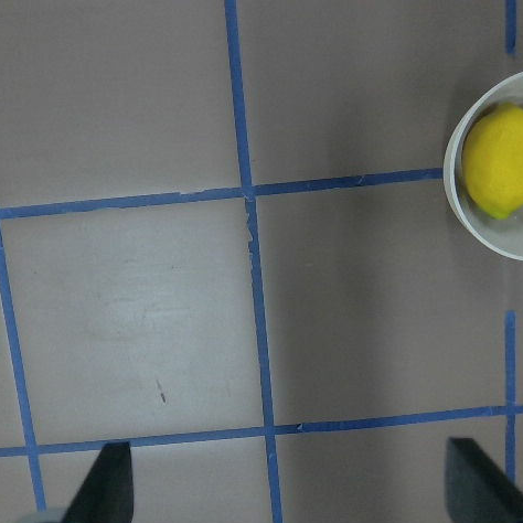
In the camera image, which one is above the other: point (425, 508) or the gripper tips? the gripper tips
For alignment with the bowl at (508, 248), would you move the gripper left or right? right
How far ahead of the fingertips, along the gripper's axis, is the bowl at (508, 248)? about 10.6 inches
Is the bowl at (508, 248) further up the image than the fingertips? yes
